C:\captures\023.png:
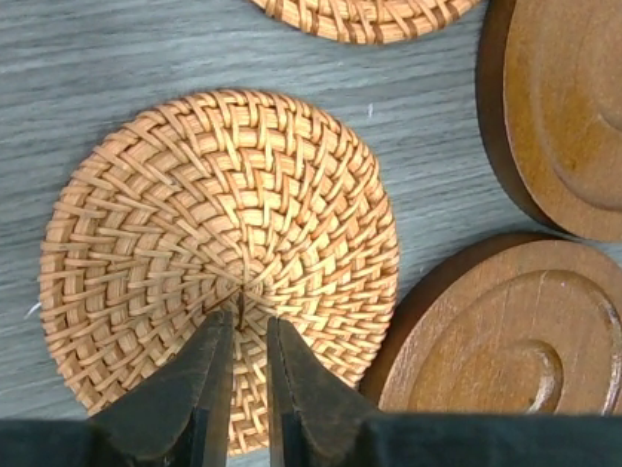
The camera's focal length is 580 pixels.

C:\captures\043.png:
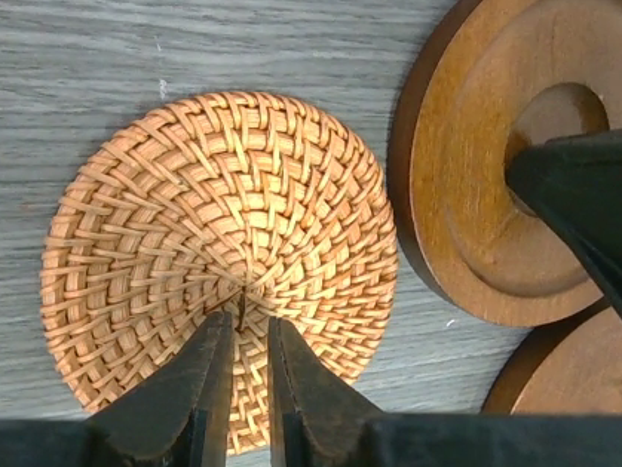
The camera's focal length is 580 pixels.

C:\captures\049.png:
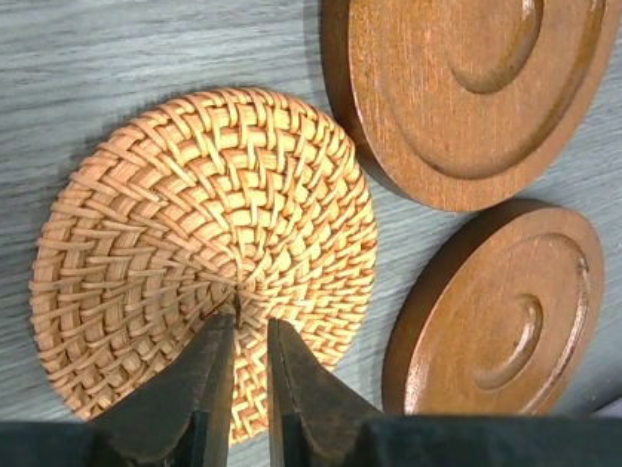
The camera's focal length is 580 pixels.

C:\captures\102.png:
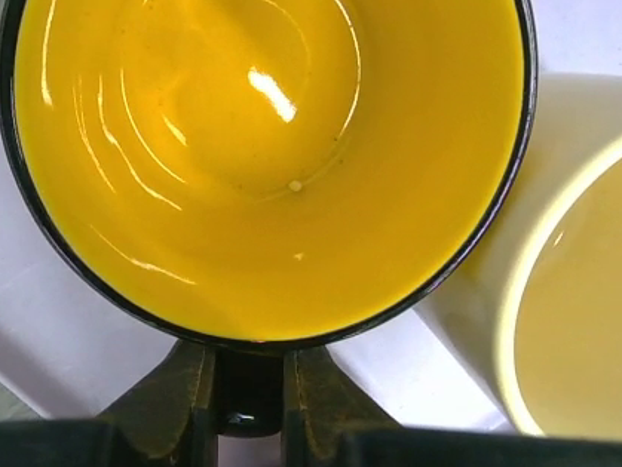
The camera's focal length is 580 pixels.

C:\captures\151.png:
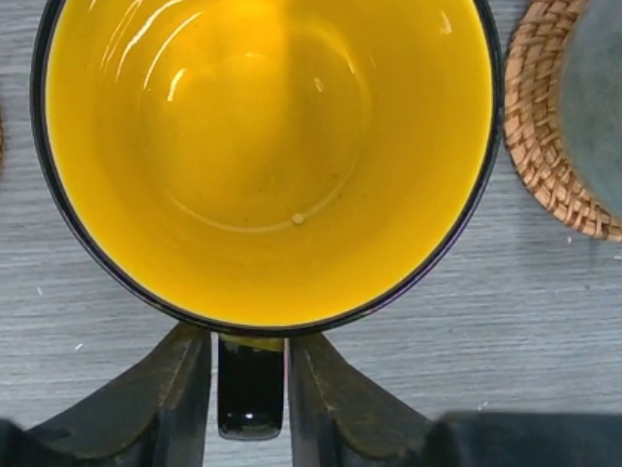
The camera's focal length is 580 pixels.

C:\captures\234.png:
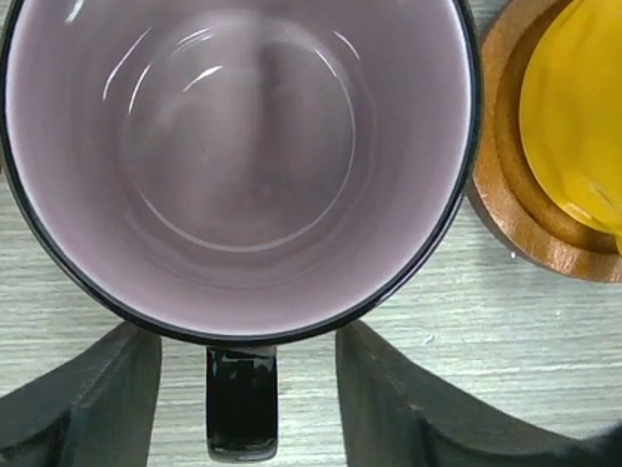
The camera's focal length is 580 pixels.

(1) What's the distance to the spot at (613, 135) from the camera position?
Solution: 14.4 cm
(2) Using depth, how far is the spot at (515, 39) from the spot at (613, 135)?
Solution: 6.4 cm
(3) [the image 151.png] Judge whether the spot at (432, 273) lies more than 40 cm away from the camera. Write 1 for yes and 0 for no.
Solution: 0
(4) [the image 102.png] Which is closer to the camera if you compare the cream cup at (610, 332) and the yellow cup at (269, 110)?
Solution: the yellow cup
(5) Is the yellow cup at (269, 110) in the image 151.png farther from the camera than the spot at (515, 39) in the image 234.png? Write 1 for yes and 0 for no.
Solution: 0
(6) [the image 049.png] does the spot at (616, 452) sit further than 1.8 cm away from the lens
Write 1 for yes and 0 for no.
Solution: 1
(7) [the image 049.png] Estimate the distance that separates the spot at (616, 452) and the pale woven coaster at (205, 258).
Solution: 11.2 cm
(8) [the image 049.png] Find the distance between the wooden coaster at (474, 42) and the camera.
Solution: 16.8 cm
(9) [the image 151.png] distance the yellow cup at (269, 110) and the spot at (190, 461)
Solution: 9.2 cm
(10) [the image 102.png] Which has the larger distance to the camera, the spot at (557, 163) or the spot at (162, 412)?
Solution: the spot at (557, 163)
